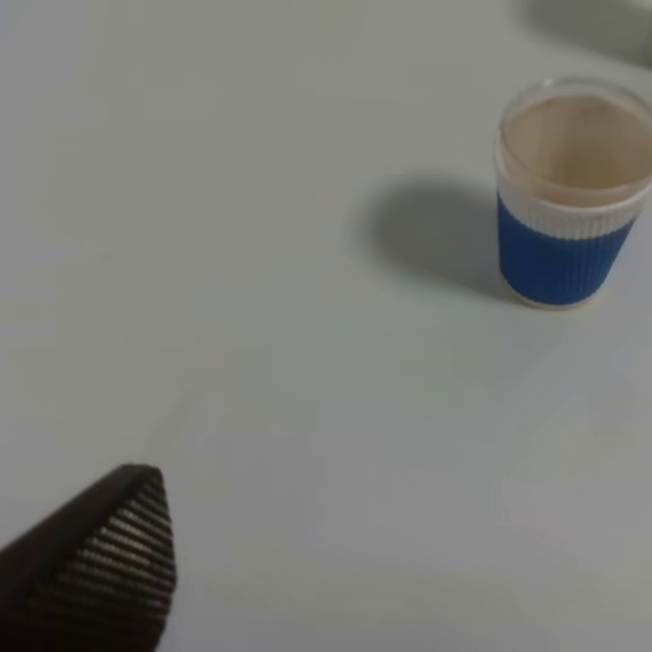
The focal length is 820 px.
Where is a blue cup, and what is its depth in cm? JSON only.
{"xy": [567, 204], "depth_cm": 21.9}
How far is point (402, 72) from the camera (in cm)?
32.6
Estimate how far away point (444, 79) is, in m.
0.32
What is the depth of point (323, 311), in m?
0.27
